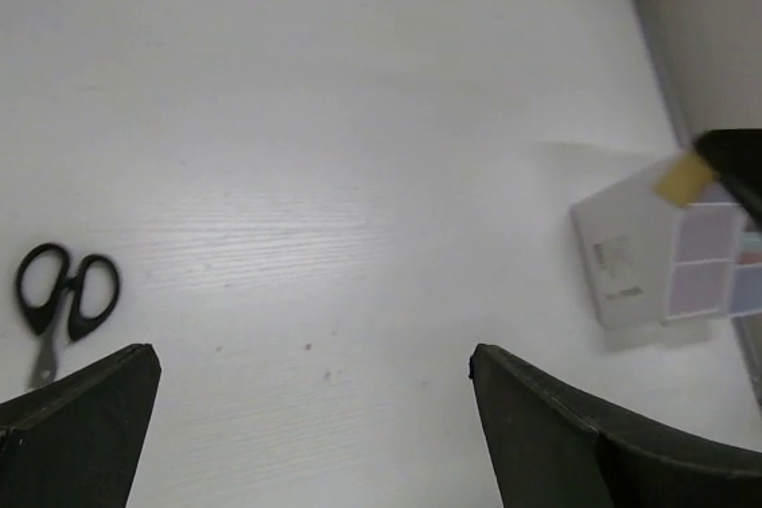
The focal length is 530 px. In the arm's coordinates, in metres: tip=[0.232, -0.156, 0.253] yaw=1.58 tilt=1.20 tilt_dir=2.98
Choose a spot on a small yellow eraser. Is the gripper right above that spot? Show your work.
Small yellow eraser: pixel (688, 174)
Spot straight below the gripper: (186, 411)
Gap right in the picture ~ 0.250 m
Gap up in the picture ~ 0.130 m
Picture right, in the arm's axes = (cos(yaw), sin(yaw)) = (cos(1.58), sin(1.58)) = (-0.009, 1.000)
Picture up, in the arm's axes = (-sin(yaw), cos(yaw)) = (-1.000, -0.009)
Move = gap right * picture right + gap up * picture up = 0.250 * (-0.009, 1.000) + 0.130 * (-1.000, -0.009) = (-0.132, 0.249) m
Goal = tip + move = (0.232, -0.156) + (-0.132, 0.249) = (0.100, 0.093) m
Length of the move = sqrt((-0.132)**2 + 0.249**2) = 0.282 m
Lined up (within 0.02 m)? 0.282 >= 0.02, so no
